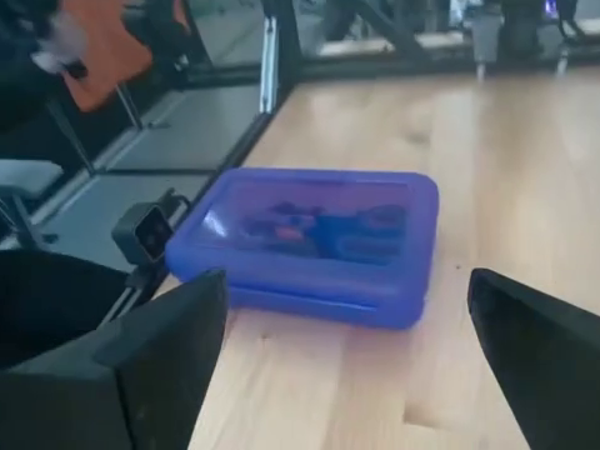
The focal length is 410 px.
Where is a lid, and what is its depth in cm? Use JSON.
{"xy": [314, 233], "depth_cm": 37.2}
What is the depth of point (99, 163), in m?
2.475
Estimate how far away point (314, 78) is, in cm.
70.2
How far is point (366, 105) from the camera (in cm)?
59.2
